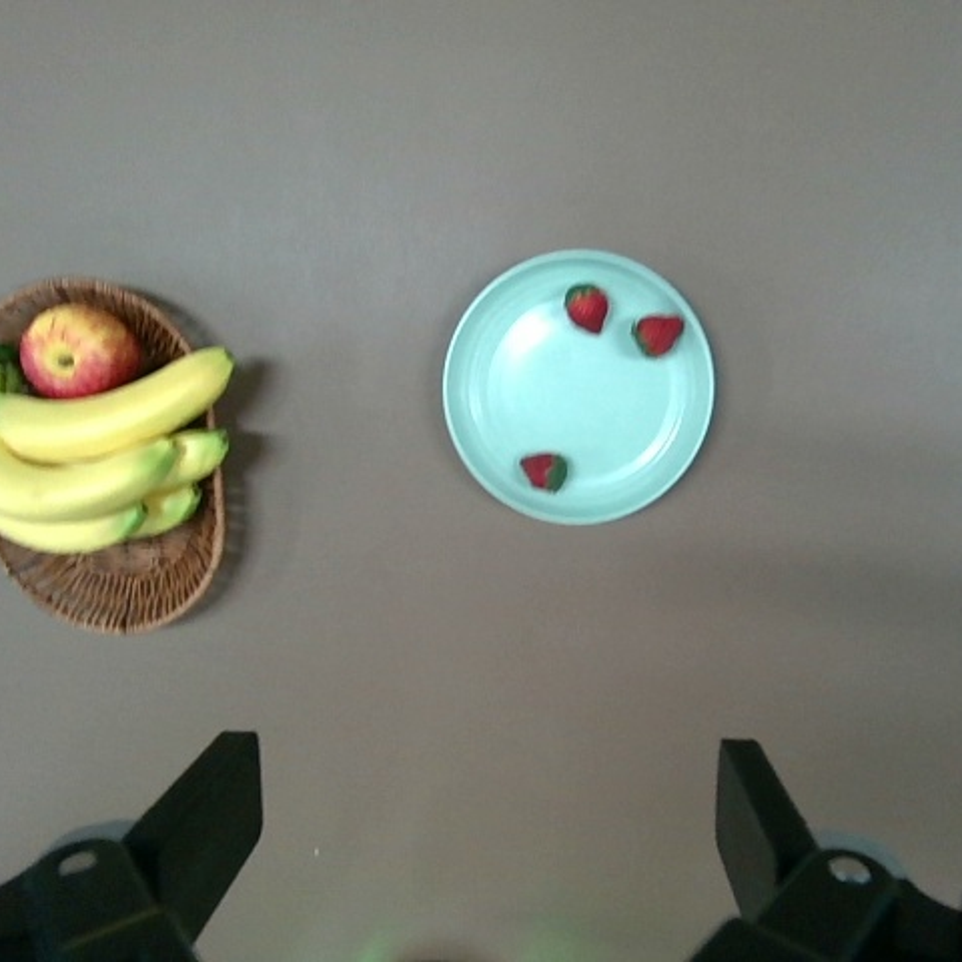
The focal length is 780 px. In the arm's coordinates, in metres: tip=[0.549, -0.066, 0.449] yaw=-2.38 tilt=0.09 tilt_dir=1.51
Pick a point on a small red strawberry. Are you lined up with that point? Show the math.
Small red strawberry: pixel (548, 469)
Spot straight below the gripper: (565, 483)
Offset right in the image ≈ -0.013 m
Offset up in the image ≈ 0.012 m
Image right, in the arm's axes = (cos(yaw), sin(yaw)) = (cos(-2.38), sin(-2.38)) = (-0.724, -0.690)
Image up, in the arm's axes = (-sin(yaw), cos(yaw)) = (0.690, -0.724)
Move = offset right × image right + offset up × image up = -0.013 × (-0.724, -0.690) + 0.012 × (0.690, -0.724) = (0.018, 0.000) m
Goal = tip + move = (0.549, -0.066) + (0.018, 0.000) = (0.567, -0.066) m
Length of the move = √(0.018² + 0.000²) = 0.018 m
Lined up (within 0.02 m)? 0.018 < 0.02, so yes
